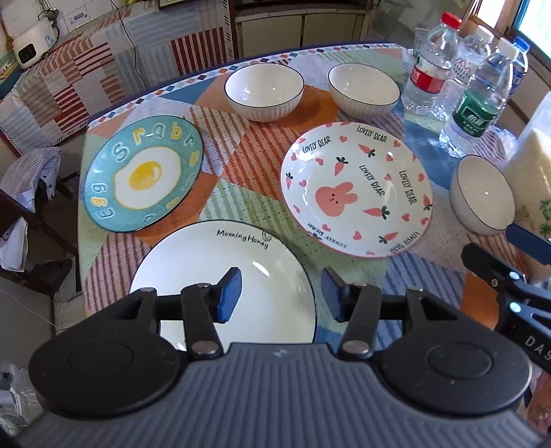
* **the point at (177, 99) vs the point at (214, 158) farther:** The point at (177, 99)
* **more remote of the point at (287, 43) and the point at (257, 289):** The point at (287, 43)
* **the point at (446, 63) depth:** 29.4 cm
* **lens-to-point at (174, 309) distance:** 8.9 cm
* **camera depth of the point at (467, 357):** 4.5 cm
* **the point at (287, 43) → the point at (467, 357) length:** 143.4 cm
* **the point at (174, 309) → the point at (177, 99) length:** 44.4 cm
